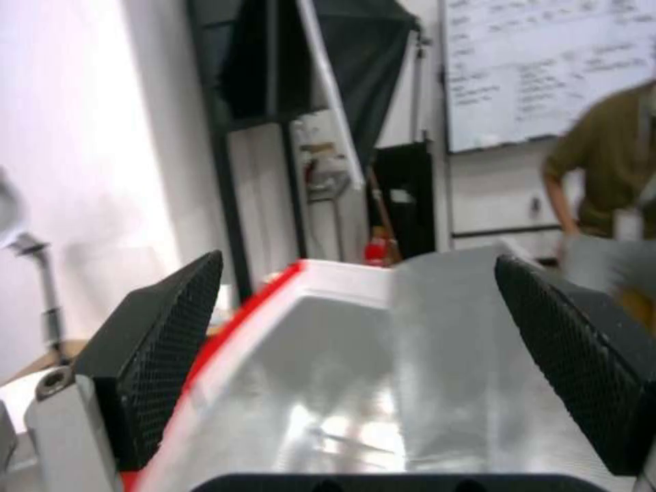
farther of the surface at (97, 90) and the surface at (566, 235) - the surface at (566, 235)
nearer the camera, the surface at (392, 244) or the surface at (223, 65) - the surface at (223, 65)
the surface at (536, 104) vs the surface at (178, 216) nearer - the surface at (178, 216)
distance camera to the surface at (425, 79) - 2.3 m
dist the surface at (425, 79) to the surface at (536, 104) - 0.7 m
